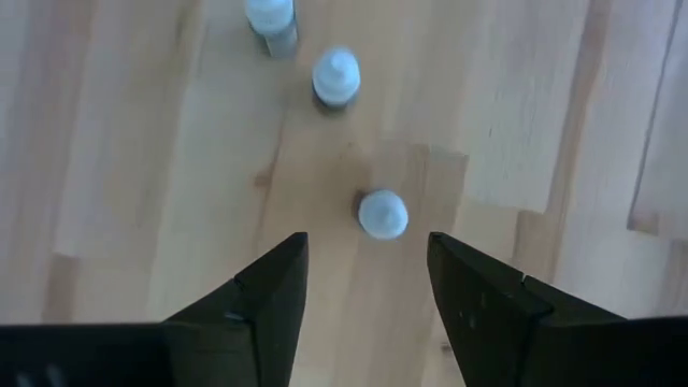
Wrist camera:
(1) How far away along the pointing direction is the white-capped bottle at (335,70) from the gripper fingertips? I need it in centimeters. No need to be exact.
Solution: 3 cm
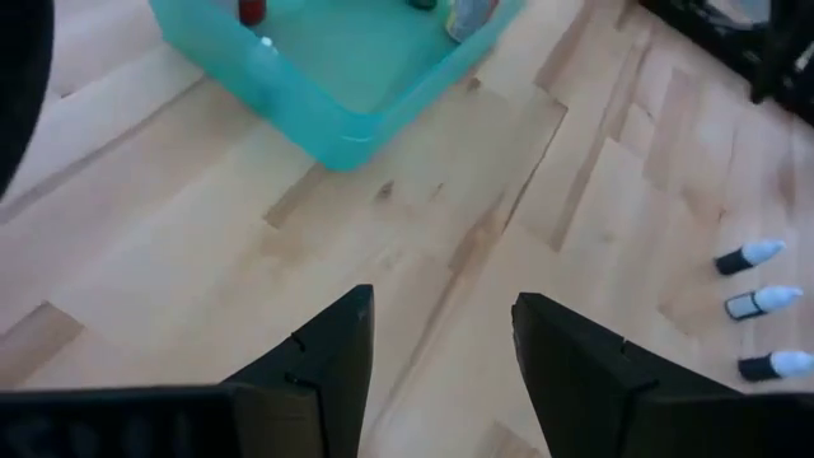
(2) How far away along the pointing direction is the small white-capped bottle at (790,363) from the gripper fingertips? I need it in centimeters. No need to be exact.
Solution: 14 cm
